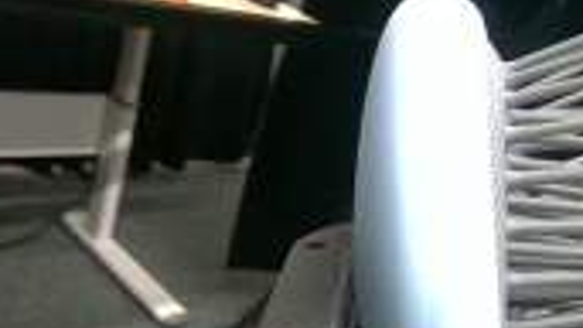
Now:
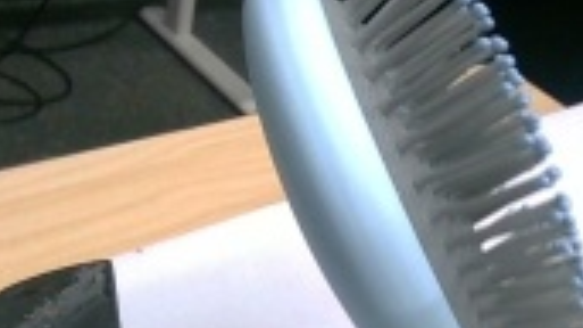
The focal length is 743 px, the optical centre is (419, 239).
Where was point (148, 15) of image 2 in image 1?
[70, 219]
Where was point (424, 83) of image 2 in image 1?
moved
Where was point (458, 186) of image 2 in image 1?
moved
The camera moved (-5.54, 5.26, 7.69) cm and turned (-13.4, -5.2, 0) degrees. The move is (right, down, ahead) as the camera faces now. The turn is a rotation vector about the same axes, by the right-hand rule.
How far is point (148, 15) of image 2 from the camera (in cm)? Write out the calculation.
In image 1: (70, 219)
Lens distortion: small
Corrected for the turn = (70, 219) rotated by (13.4, 5.2, 0) degrees = (139, 45)
Shift in y = 45 - 15 = 30 px
Pixels from centre = 45 - 239 = -194 px
Depth = (focal length × move down - pixels from centre × move ahead) / shift = (743 × 5.26 - (-194) × 7.69) / 30 = (3908.18 - (-1491.86)) / 30 = 5400.04 / 30 = 180.0 cm
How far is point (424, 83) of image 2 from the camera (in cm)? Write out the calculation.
In image 1: it moved, so can't triangulate
Depth by eye ≈ 11.1 cm
